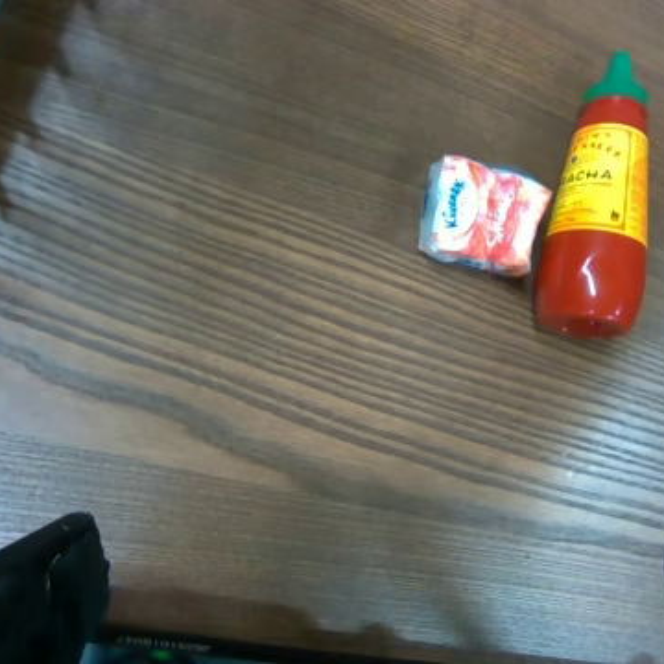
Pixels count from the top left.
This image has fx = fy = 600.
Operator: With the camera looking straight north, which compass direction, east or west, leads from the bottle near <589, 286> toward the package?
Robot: west
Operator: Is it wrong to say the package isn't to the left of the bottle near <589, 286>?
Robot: yes
